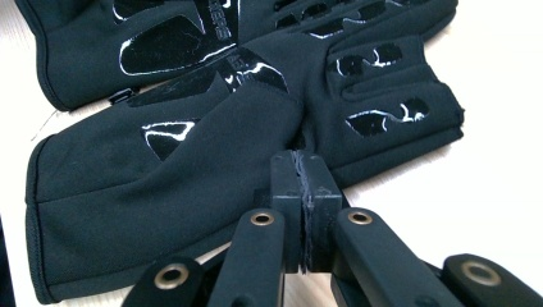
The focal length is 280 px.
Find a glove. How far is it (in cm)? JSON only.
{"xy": [146, 175], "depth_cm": 12.5}
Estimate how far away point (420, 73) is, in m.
0.156
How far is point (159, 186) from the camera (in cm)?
12.4
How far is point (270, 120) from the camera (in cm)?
14.3
